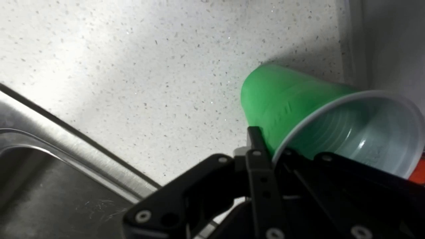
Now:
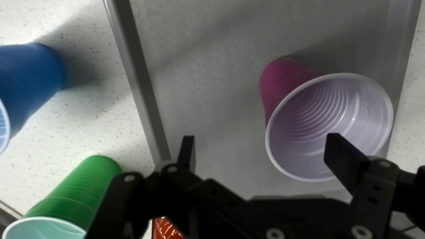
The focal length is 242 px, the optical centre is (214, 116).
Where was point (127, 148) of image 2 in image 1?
[300, 46]
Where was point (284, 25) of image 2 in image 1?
out of view
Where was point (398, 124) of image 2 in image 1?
out of view
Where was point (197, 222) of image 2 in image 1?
on the gripper
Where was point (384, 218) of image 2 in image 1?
on the gripper
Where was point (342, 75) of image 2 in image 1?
moved
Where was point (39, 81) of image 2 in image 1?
out of view
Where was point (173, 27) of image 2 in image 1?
out of view
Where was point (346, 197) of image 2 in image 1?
out of view
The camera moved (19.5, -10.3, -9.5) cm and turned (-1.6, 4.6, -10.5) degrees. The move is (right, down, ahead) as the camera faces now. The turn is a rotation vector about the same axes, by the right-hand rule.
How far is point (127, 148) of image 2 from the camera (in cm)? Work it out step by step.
In image 1: (300, 46)
Lens distortion: small
Without the rotation = (300, 46) rotated by (1.6, -4.6, 10.5) degrees = (291, 55)
Parallax in x = 291 - 127 = 164 px
Pixels from centre = 291 - 214 = 77 px
Depth = (focal length * move right - pixels from centre * move ahead) / parallax = (242 * 19.5 - 77 * (-9.5)) / 164 = (4719 - (-731.5)) / 164 = 5450.5 / 164 = 33.2 cm
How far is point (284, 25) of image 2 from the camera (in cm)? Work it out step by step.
In image 1: out of view, so can't triangulate
Depth by eye ≈ 25.8 cm
